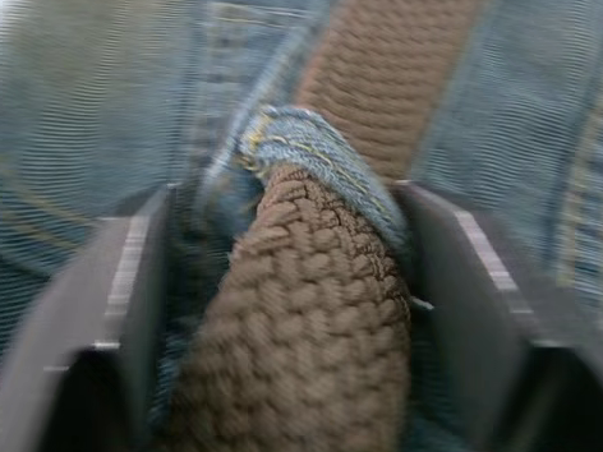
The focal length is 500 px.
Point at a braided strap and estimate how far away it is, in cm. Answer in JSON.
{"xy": [297, 367], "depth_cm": 6.7}
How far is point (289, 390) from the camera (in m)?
0.065
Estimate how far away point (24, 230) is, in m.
0.091
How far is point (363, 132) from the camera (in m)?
0.100
